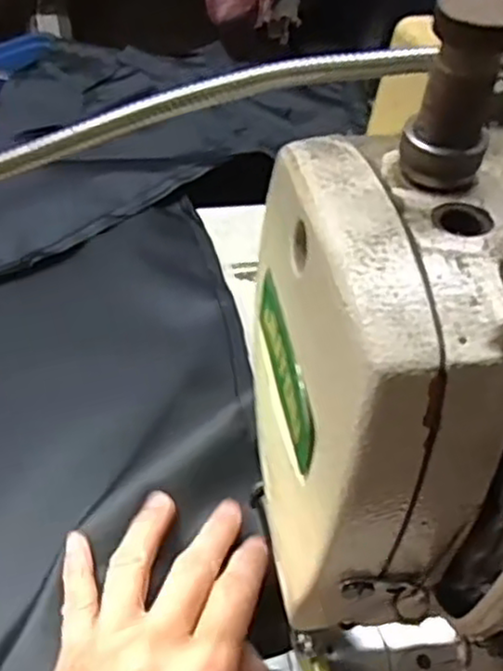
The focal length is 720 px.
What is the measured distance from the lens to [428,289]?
129 mm

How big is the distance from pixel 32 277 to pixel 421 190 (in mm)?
374

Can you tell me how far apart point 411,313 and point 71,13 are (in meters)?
1.715

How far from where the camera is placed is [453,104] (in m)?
0.137

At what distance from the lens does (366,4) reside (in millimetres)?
1626

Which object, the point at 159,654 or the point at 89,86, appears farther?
the point at 89,86

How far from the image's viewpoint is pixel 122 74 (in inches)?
31.26

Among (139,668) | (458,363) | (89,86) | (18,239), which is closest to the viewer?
(458,363)

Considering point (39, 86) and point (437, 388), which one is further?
point (39, 86)

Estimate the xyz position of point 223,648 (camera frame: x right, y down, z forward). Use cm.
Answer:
(-1.1, 11.8, 26.2)

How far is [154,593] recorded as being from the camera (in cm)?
28.9

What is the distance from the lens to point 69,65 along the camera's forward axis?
2.639ft

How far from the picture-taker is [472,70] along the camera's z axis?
0.433 ft

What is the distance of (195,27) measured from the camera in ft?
5.349

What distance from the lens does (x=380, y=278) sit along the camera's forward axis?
0.129m

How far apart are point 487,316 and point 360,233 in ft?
0.093

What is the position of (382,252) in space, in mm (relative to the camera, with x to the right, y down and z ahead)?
(24, -15, 133)

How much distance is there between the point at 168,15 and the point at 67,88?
3.089 feet

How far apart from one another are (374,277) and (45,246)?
15.66 inches

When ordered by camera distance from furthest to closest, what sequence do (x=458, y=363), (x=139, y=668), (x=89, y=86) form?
(x=89, y=86), (x=139, y=668), (x=458, y=363)

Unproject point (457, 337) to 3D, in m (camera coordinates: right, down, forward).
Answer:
(0.036, 0.000, 0.125)

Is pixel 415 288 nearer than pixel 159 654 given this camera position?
Yes

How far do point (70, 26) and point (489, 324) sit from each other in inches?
67.75
